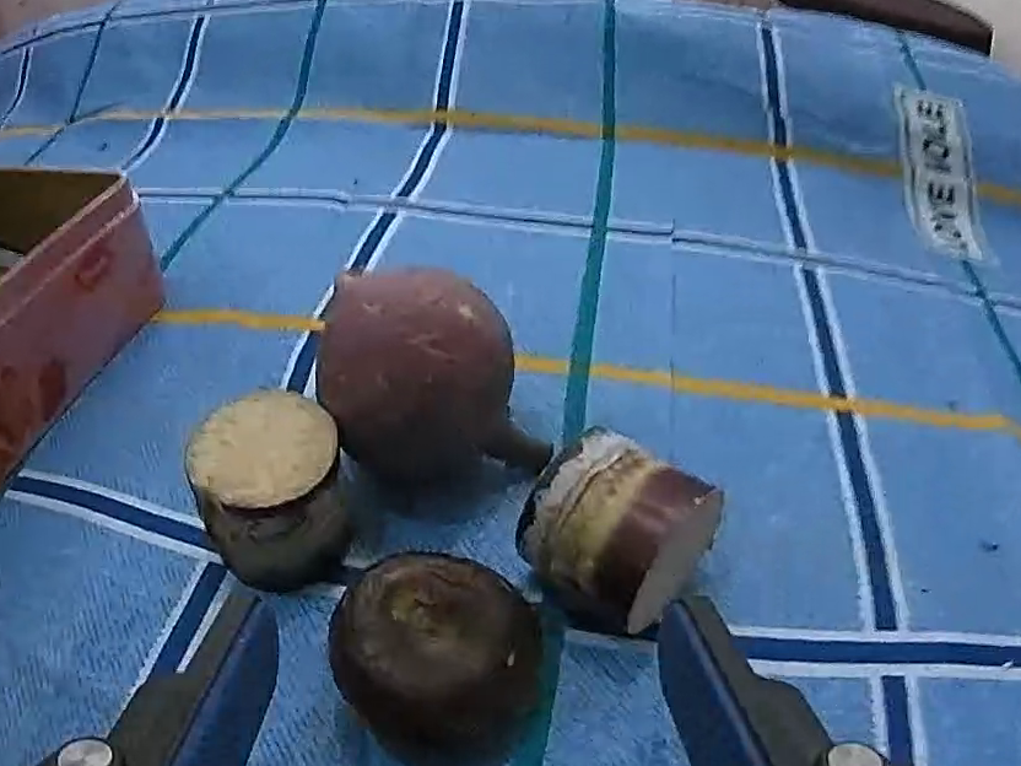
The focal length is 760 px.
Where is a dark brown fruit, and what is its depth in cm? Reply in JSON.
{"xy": [435, 649], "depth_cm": 12.4}
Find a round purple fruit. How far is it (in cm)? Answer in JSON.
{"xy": [415, 373], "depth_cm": 15.1}
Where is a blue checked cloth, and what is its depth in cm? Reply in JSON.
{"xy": [701, 208], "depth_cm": 27.0}
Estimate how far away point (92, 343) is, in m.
0.212
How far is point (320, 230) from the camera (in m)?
0.268
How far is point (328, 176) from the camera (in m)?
0.302
